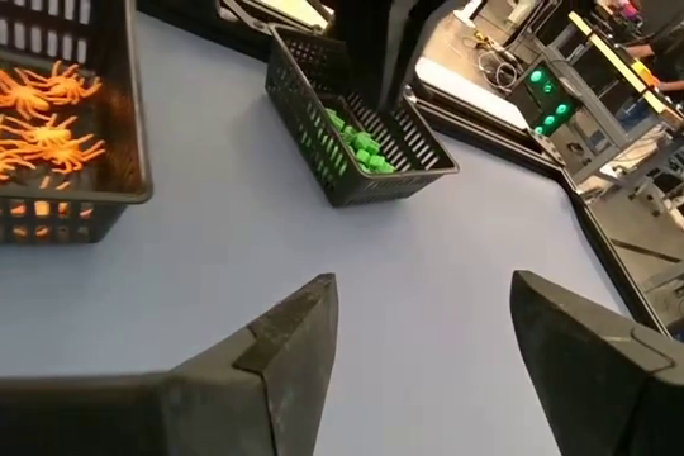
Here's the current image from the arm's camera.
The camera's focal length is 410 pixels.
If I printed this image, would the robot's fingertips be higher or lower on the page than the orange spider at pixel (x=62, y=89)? The robot's fingertips are lower in the image.
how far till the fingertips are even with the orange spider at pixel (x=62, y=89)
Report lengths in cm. Looking down the gripper's axis, the fingertips are behind the orange spider at pixel (x=62, y=89) by 14.4 cm.
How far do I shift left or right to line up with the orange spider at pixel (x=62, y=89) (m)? Laterally, the orange spider at pixel (x=62, y=89) lies away from the gripper tips by 0.189 m to the left.
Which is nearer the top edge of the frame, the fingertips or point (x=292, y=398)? The fingertips are nearer the top of the frame than point (x=292, y=398).
